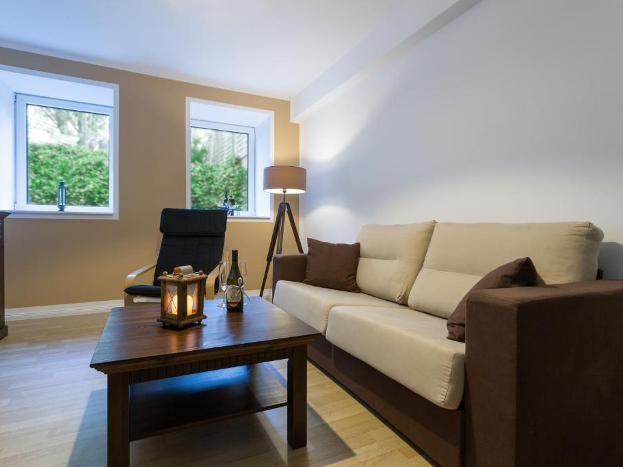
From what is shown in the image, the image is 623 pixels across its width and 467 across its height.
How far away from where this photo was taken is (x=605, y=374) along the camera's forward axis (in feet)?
3.78

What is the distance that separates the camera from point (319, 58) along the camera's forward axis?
10.8 feet

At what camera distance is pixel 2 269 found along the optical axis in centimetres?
252

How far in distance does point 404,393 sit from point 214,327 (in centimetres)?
81

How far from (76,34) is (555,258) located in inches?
147

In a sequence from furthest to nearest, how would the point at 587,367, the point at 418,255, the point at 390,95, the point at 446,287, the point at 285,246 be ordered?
the point at 285,246, the point at 390,95, the point at 418,255, the point at 446,287, the point at 587,367

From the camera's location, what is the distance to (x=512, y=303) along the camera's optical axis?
991mm

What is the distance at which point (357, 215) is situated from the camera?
10.9 ft

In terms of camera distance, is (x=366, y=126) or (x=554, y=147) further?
(x=366, y=126)

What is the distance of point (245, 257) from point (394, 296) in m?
2.28

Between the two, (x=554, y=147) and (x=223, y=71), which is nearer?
(x=554, y=147)

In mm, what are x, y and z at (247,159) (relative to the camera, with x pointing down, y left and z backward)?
(-961, 835, -4406)

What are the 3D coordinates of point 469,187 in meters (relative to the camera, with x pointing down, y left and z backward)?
(-0.30, -1.00, -2.22)

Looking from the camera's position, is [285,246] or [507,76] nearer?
[507,76]

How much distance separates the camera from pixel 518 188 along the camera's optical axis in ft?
6.37

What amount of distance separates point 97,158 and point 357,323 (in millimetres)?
3417

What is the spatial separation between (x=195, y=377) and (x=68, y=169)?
305cm

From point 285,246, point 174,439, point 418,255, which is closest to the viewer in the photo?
point 174,439

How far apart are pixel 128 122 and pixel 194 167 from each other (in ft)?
2.75

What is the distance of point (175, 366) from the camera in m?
1.16

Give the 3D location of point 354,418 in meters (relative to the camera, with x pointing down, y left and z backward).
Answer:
(0.85, -0.20, -1.58)

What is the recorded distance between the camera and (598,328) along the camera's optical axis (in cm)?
114

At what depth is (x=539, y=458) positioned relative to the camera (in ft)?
3.37
